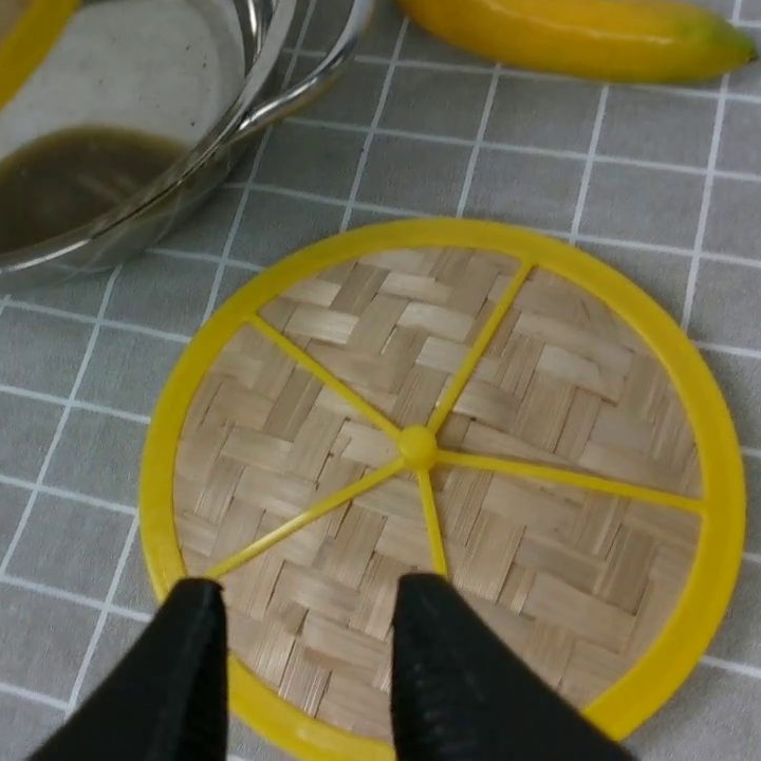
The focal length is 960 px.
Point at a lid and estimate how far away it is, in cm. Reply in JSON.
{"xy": [443, 410], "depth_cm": 35.6}
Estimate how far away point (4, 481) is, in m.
0.424
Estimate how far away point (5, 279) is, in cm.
39.0
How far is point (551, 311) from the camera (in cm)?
37.6
